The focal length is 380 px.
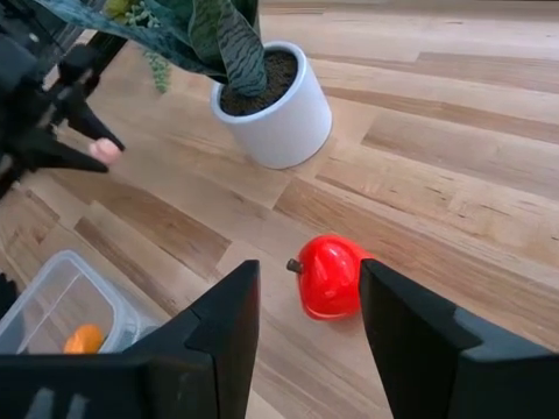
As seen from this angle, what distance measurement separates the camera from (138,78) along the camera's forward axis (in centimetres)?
58.8

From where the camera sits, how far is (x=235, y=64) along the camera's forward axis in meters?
0.28

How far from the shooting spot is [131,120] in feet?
1.76

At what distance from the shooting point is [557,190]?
25.9 cm

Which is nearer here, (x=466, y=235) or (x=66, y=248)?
(x=466, y=235)

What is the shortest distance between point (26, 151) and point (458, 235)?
15.31 inches

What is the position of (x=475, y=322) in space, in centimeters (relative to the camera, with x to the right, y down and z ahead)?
(3.5, 2.0, 6.8)

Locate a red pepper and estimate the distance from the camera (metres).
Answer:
(330,276), 0.246 metres

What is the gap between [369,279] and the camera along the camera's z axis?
0.308 ft

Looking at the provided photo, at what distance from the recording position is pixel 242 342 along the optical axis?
7.8 cm

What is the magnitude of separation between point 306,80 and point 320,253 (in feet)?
0.49

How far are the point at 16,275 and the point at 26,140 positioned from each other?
0.22 meters

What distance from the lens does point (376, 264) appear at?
0.335 feet

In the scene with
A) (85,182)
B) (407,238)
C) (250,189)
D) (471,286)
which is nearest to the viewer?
(471,286)

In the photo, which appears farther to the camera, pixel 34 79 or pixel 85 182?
pixel 85 182

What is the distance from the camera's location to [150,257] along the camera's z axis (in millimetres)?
396

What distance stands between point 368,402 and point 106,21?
0.31 metres

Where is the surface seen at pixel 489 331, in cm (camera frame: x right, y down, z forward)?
(3.6, 2.1, 6.4)
